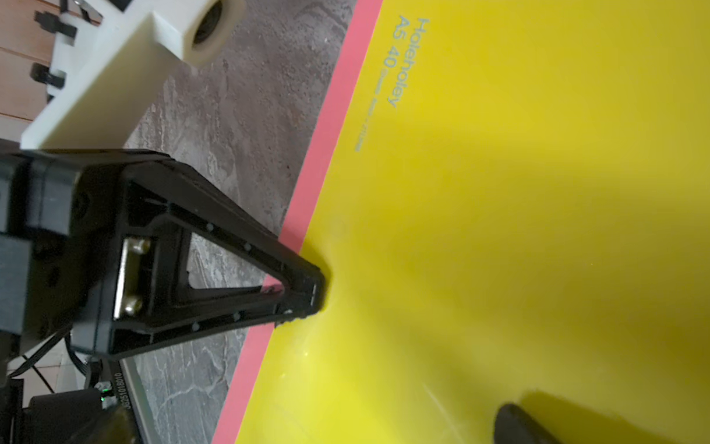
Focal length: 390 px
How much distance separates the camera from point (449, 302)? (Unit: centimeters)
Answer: Approximately 11.6 cm.
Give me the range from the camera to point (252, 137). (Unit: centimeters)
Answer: Approximately 21.0 cm.
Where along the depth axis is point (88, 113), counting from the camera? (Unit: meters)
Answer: Approximately 0.113 m.
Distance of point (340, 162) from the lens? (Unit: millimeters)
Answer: Approximately 150 mm.
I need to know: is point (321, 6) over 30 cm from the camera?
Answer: No.
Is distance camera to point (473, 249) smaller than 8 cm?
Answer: No.
